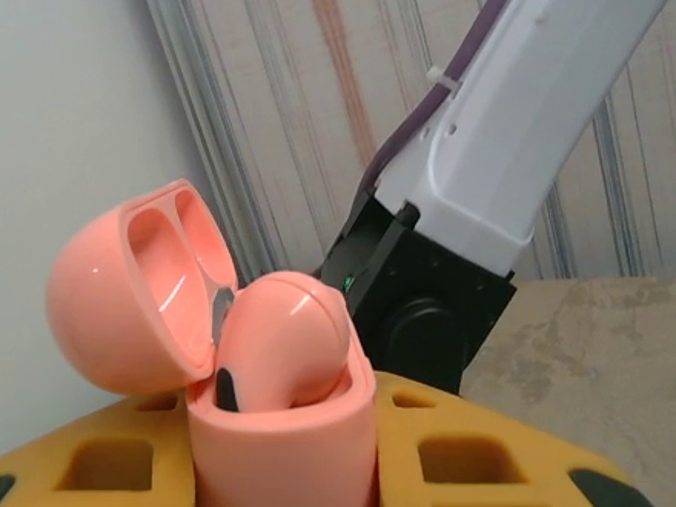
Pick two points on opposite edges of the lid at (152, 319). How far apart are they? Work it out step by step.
Physical span ≈ 2.0 cm
Edges: (107, 212), (180, 386)
Span in the image = √((180 − 107)² + (386 − 212)²) = 189 px
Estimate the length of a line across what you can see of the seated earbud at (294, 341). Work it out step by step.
Physical span ≈ 1.5 cm
Edges: (218, 341), (349, 341)
Span in the image = 349 − 218 = 131 px
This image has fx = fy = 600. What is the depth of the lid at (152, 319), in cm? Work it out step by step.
Depth = focal length × physical span ÷ span in the image = 600 × 2.0 ÷ 189 = 6.3 cm
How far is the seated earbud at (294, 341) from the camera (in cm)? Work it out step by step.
Depth = focal length × physical span ÷ span in the image = 600 × 1.5 ÷ 131 = 6.9 cm
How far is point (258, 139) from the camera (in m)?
0.93
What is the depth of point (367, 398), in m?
0.06
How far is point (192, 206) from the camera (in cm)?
10.0
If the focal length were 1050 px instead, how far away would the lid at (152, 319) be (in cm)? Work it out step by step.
Depth = focal length × physical span ÷ span in the image = 1050 × 2.0 ÷ 189 = 11.1 cm
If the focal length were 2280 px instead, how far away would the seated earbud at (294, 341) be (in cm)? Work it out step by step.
Depth = focal length × physical span ÷ span in the image = 2280 × 1.5 ÷ 131 = 26.1 cm
